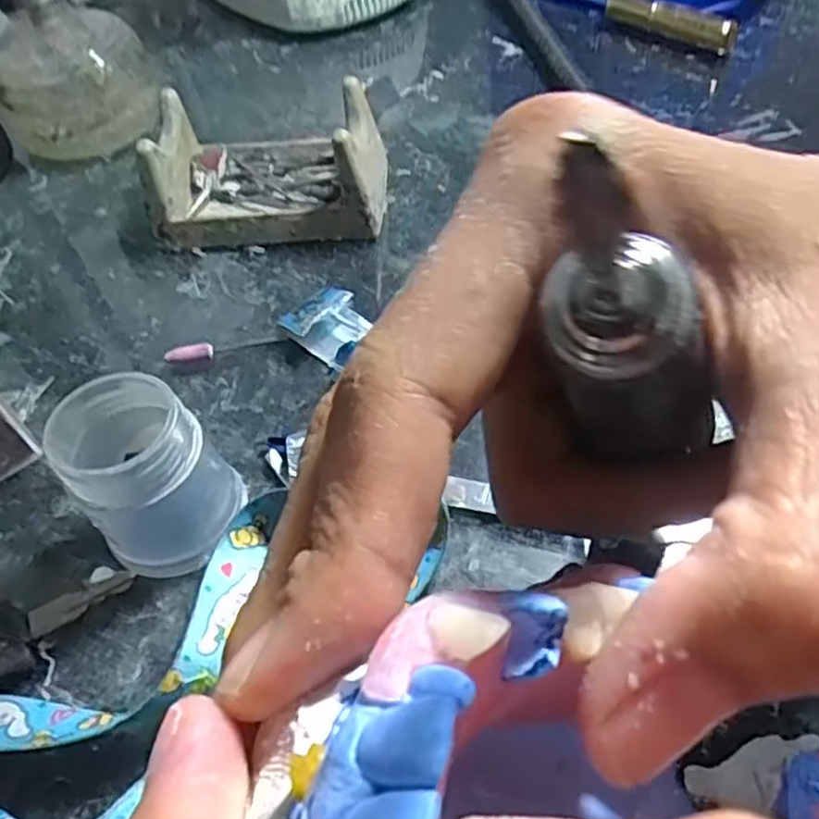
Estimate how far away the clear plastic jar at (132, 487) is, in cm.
21.9
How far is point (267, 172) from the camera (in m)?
0.30
